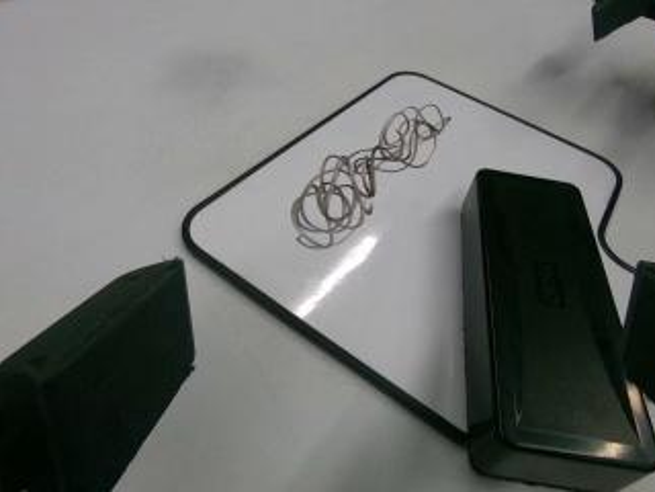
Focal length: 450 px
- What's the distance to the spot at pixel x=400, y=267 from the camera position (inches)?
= 7.7
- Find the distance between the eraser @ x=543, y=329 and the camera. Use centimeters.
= 14.3
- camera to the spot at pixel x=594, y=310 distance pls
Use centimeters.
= 14.9
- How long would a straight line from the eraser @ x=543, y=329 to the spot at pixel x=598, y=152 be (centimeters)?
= 18.3
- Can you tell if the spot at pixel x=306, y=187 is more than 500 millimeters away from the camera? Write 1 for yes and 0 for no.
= 0
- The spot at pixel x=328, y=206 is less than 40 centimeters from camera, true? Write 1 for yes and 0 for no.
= 1
